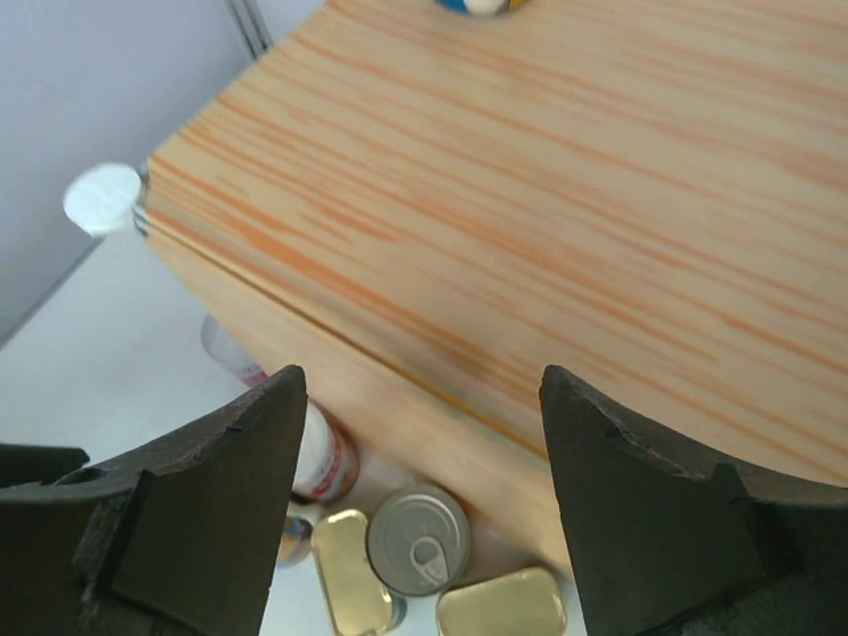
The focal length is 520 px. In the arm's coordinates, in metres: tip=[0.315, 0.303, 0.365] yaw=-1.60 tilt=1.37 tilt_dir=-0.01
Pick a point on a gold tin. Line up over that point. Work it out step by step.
Gold tin: pixel (363, 608)
Where the gripper would land: (452, 472)
Offset right in the image ~ -0.080 m
Offset up in the image ~ -0.072 m
Image right, in the arm's axes = (cos(yaw), sin(yaw)) = (cos(-1.60), sin(-1.60)) = (-0.029, -1.000)
Image up, in the arm's axes = (-sin(yaw), cos(yaw)) = (1.000, -0.029)
Move = offset right * image right + offset up * image up = -0.080 * (-0.029, -1.000) + (-0.072) * (1.000, -0.029) = (-0.070, 0.082) m
Target = tip + move = (0.315, 0.303) + (-0.070, 0.082) = (0.245, 0.385) m
Length of the move = sqrt((-0.070)**2 + 0.082**2) = 0.108 m
Lined up to begin with (within 0.02 m)? 0.108 >= 0.02, so no
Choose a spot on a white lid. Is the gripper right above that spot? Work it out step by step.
White lid: pixel (101, 198)
Where the gripper would land: (452, 472)
Offset right in the image ~ -0.153 m
Offset up in the image ~ 0.106 m
Image right, in the arm's axes = (cos(yaw), sin(yaw)) = (cos(-1.60), sin(-1.60)) = (-0.029, -1.000)
Image up, in the arm's axes = (-sin(yaw), cos(yaw)) = (1.000, -0.029)
Move = offset right * image right + offset up * image up = -0.153 * (-0.029, -1.000) + 0.106 * (1.000, -0.029) = (0.110, 0.150) m
Target = tip + move = (0.315, 0.303) + (0.110, 0.150) = (0.425, 0.453) m
Length of the move = sqrt(0.110**2 + 0.150**2) = 0.186 m
Lined up (within 0.02 m)? 0.186 >= 0.02, so no
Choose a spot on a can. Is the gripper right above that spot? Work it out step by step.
Can: pixel (520, 603)
Where the gripper would land: (452, 472)
Offset right in the image ~ 0.040 m
Offset up in the image ~ -0.069 m
Image right, in the arm's axes = (cos(yaw), sin(yaw)) = (cos(-1.60), sin(-1.60)) = (-0.029, -1.000)
Image up, in the arm's axes = (-sin(yaw), cos(yaw)) = (1.000, -0.029)
Move = offset right * image right + offset up * image up = 0.040 * (-0.029, -1.000) + (-0.069) * (1.000, -0.029) = (-0.070, -0.038) m
Target = tip + move = (0.315, 0.303) + (-0.070, -0.038) = (0.245, 0.265) m
Length of the move = sqrt((-0.070)**2 + (-0.038)**2) = 0.080 m
Lined up (within 0.02 m)? 0.080 >= 0.02, so no
